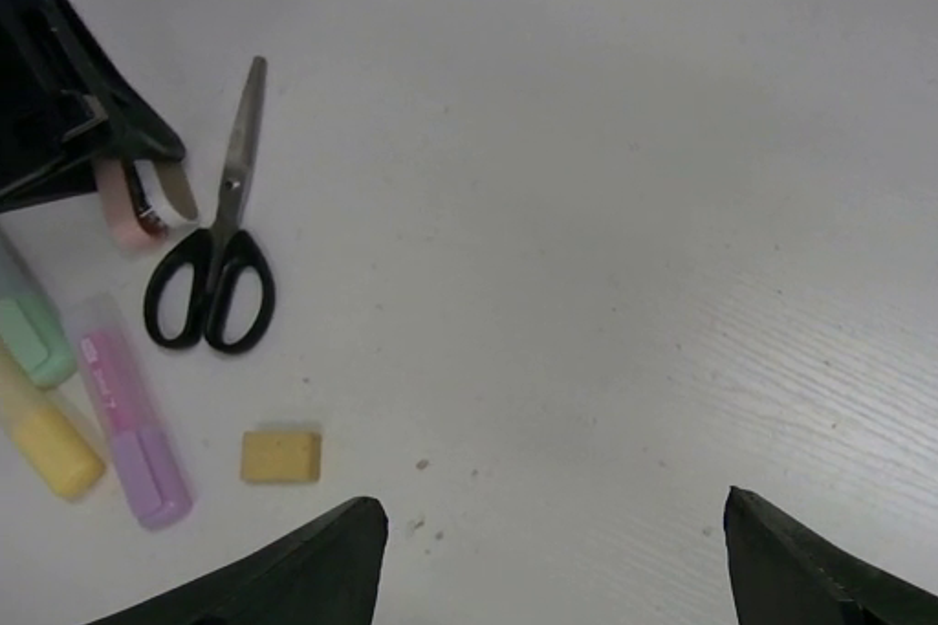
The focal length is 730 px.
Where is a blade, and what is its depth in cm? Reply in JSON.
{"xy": [242, 142], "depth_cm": 35.9}
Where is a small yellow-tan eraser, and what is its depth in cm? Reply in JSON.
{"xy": [275, 457], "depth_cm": 32.1}
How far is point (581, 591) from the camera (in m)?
0.309
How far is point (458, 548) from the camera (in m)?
0.317
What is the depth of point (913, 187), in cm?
32.3
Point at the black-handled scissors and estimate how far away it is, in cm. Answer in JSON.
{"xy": [218, 252], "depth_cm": 34.7}
